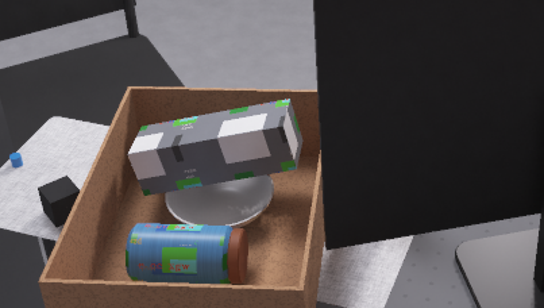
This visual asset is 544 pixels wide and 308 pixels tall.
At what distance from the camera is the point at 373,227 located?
3.747 ft

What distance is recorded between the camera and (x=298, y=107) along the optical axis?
1433 millimetres

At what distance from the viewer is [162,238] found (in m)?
1.251

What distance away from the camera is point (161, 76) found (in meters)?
2.484

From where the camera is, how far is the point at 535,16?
3.295 feet

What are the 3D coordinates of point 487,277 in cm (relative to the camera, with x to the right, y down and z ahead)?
(27.5, 15.8, 124.6)

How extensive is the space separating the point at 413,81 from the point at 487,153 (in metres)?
0.143

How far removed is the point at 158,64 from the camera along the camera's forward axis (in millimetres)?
2531

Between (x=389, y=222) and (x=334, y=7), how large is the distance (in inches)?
11.69

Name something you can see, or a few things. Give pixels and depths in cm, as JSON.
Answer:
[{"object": "jar", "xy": [186, 254], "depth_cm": 124.0}, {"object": "bowl", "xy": [222, 201], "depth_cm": 140.9}, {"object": "block", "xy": [58, 199], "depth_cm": 138.1}]

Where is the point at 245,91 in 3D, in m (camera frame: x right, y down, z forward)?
(-0.039, -0.091, 1.429)

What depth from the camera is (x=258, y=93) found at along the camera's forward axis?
1428 millimetres

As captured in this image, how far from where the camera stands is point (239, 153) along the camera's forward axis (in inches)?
52.16
